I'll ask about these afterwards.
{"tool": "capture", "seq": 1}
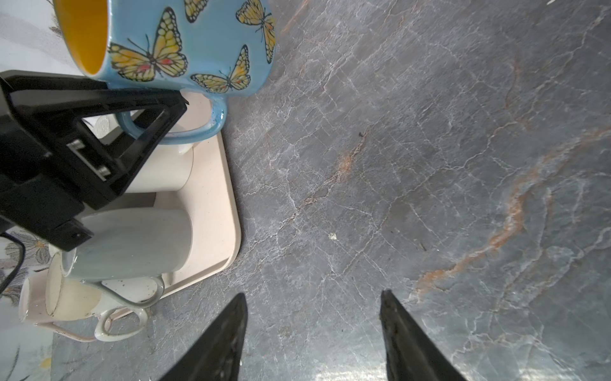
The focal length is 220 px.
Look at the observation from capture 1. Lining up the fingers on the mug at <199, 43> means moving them 6.5 cm left and 9.9 cm up.
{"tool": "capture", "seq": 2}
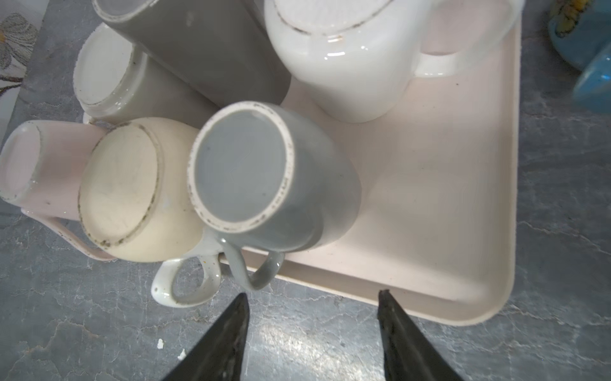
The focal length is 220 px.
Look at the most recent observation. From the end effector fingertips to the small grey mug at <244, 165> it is 6.4 cm.
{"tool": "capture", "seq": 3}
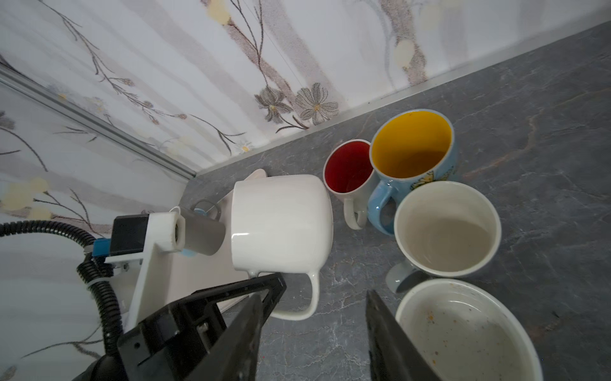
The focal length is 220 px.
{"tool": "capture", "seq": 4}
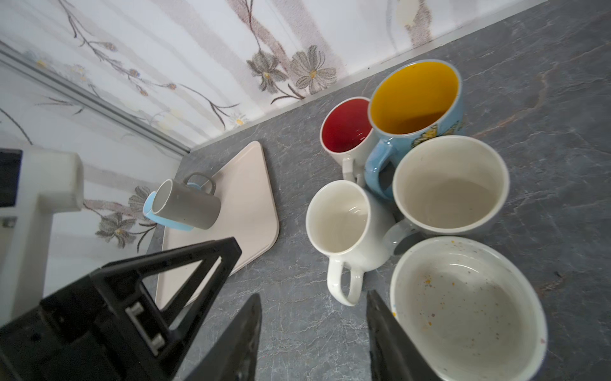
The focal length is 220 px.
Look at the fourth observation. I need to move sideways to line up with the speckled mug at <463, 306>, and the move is 15.5 cm right.
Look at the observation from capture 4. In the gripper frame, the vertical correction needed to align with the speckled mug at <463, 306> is 11.7 cm down.
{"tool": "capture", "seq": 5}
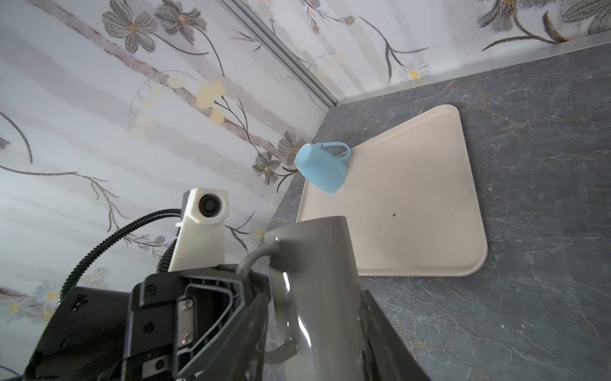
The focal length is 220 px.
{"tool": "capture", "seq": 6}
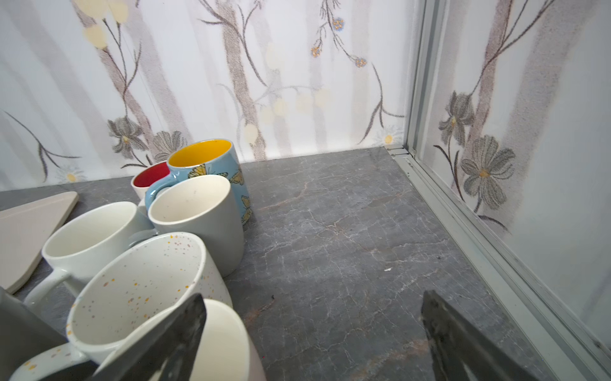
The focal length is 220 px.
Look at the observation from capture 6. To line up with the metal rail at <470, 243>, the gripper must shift right.
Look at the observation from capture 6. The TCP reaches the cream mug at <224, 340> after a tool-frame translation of 4.8 cm left, 4.1 cm down and 1.0 cm forward.
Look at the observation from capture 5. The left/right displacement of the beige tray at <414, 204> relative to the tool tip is 16.4 cm right.
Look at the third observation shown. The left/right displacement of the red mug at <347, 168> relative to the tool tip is 6.0 cm right.
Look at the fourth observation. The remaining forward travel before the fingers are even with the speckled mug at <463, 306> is 7.9 cm.
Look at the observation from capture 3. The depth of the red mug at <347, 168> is 34.8 cm.
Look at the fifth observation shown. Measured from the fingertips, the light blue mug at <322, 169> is 38.6 cm away.
